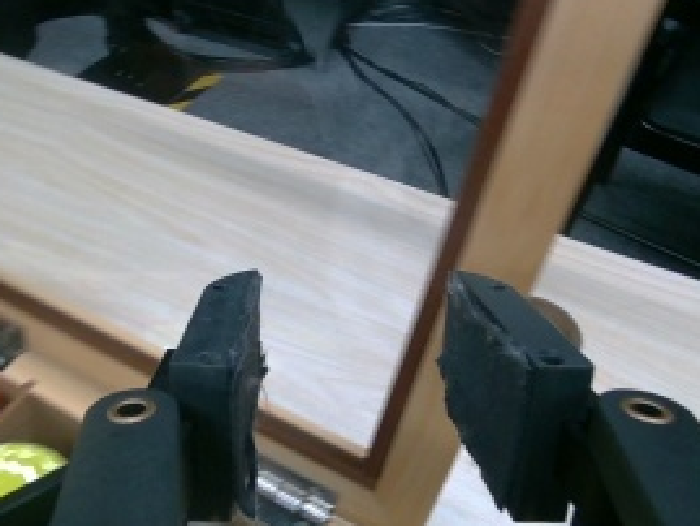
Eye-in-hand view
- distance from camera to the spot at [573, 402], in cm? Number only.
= 7.4
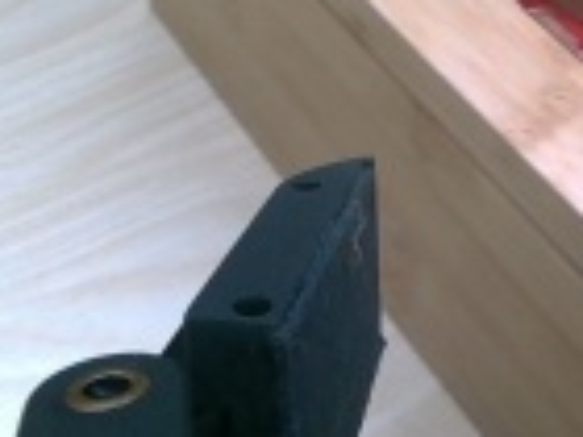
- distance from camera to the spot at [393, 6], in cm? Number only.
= 16.4
